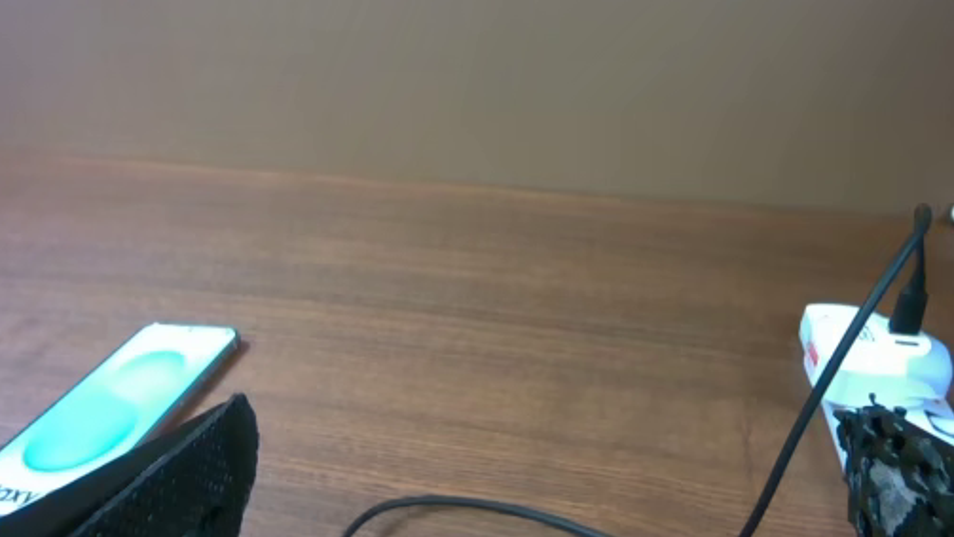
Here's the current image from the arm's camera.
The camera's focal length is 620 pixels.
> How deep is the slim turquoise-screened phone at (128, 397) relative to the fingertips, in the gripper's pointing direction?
That'd be 19.7cm.
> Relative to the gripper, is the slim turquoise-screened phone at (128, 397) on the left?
yes
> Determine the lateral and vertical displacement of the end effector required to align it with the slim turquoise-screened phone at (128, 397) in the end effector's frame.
It's 24.3cm to the left and 17.0cm down in the gripper's frame.
